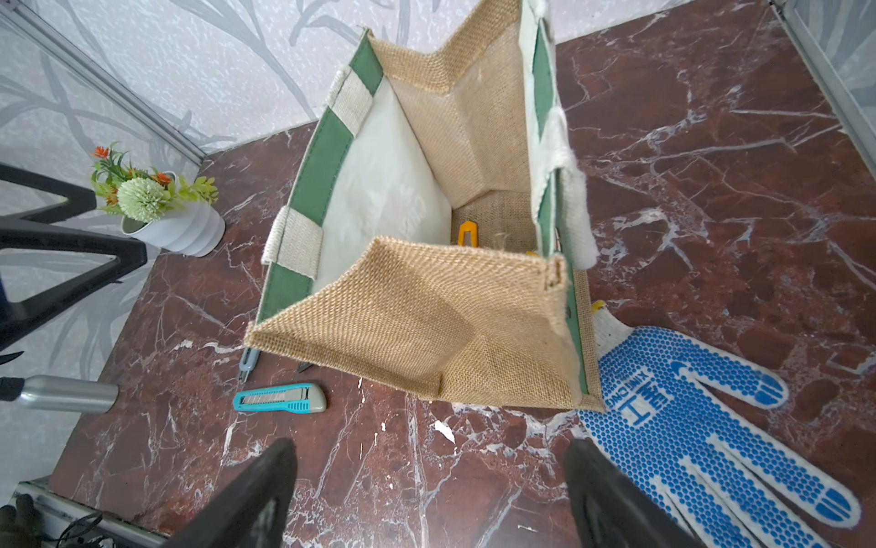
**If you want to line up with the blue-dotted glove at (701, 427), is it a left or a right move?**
right

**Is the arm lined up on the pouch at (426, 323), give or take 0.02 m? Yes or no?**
No.

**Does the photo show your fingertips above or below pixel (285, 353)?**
Below.

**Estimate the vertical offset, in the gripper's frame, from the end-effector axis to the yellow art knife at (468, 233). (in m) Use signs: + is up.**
-0.047

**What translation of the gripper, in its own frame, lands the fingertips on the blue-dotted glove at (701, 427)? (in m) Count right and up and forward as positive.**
(0.227, -0.132, 0.116)

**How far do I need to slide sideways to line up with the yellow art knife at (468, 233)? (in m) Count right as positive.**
0.051

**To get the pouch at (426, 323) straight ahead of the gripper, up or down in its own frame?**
down

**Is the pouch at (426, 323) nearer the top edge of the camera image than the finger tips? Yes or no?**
Yes.

